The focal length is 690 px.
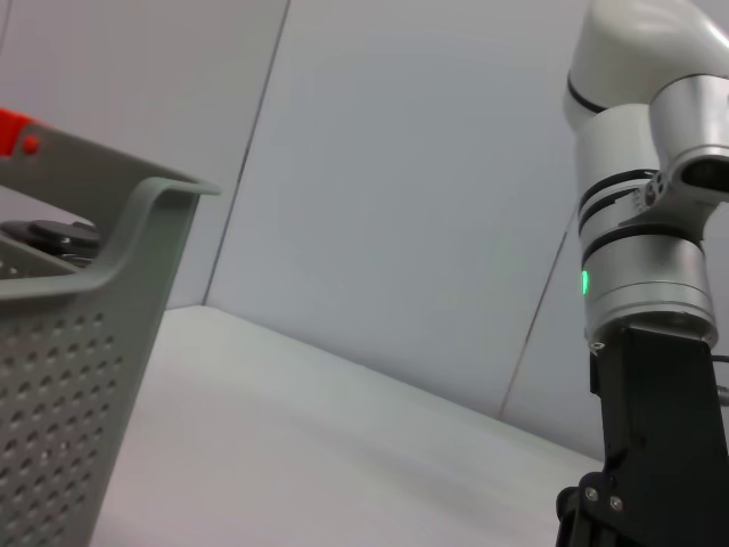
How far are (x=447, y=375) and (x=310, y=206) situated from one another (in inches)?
10.10

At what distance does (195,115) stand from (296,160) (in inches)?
5.92

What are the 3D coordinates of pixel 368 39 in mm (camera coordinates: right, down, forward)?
(13, -270, 790)

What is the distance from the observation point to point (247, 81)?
779 mm

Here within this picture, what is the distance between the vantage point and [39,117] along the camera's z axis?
0.52 metres

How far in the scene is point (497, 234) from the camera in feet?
2.57

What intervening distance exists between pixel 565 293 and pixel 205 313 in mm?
415

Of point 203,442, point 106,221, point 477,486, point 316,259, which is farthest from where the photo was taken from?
point 316,259

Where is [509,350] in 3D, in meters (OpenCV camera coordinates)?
(0.174, 0.084, 0.794)

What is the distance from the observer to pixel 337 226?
0.82 metres

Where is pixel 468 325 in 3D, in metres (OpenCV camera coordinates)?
(0.129, 0.056, 0.801)

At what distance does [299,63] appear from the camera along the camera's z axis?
0.81 meters

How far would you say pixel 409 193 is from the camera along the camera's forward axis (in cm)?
80.0

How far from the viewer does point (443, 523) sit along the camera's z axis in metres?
0.49

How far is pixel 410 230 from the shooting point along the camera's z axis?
804 mm

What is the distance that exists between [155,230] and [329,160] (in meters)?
0.57

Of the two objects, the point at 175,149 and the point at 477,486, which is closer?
the point at 477,486

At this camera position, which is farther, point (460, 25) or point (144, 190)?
point (460, 25)

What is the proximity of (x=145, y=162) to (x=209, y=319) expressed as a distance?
48.9 centimetres

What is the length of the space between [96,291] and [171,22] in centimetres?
46.6

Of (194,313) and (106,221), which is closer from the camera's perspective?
(106,221)

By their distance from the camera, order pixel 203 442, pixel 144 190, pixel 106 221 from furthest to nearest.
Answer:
pixel 203 442, pixel 106 221, pixel 144 190

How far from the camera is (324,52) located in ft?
2.63
